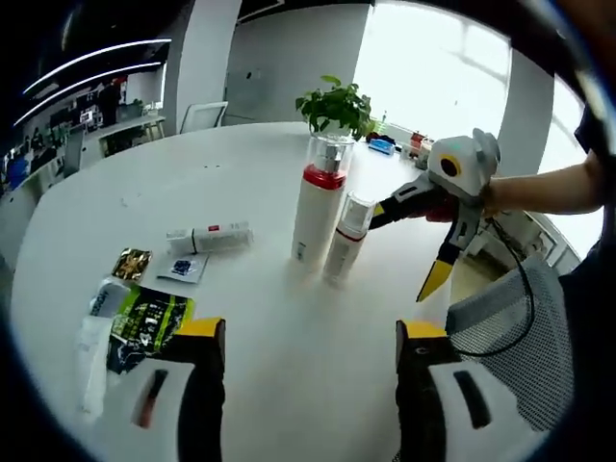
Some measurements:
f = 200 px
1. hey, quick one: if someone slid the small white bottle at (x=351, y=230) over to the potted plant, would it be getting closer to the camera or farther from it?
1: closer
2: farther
2
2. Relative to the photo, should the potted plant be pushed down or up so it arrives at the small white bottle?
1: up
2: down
2
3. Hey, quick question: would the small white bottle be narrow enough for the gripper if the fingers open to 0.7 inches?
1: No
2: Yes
1
